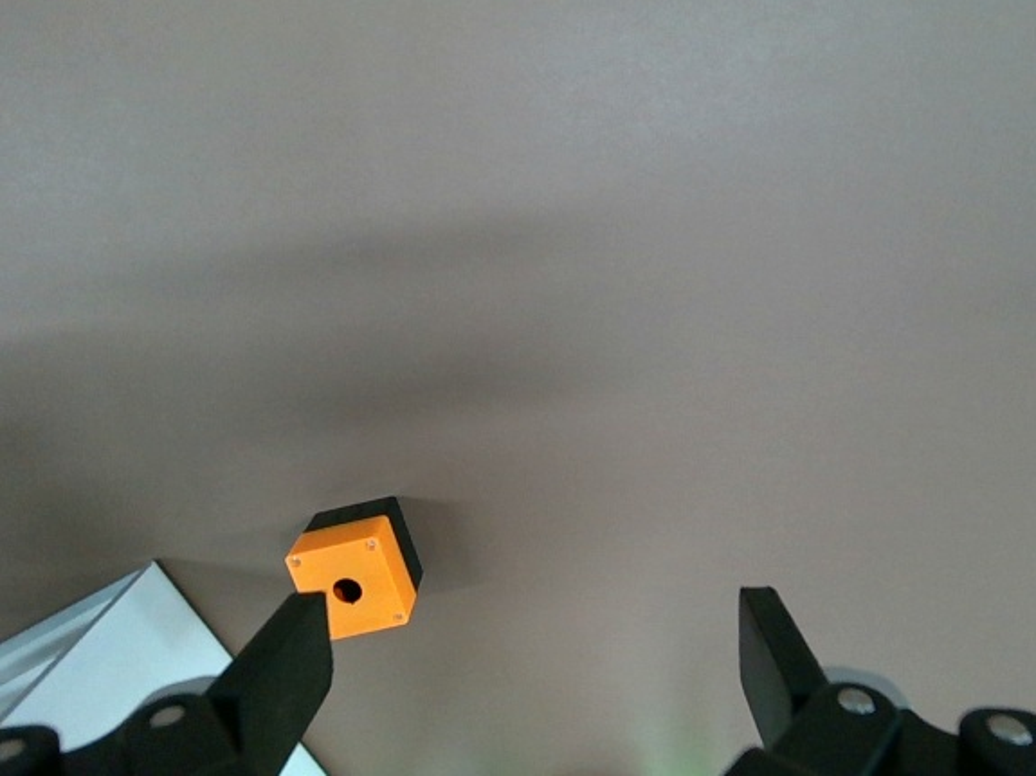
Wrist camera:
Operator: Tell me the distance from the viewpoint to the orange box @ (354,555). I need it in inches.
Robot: Around 19.9 inches
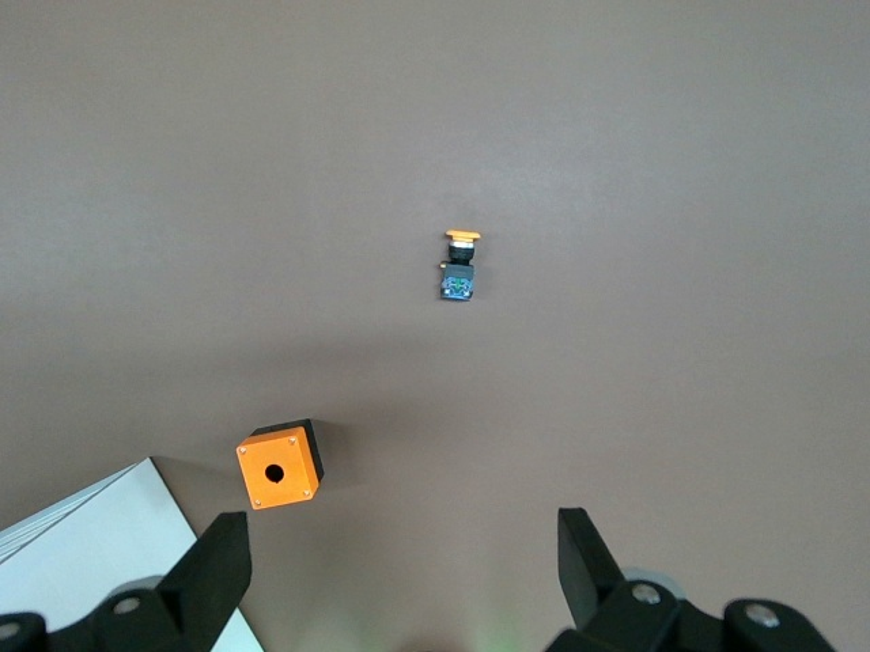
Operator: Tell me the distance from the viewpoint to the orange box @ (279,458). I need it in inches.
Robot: Around 23.1 inches
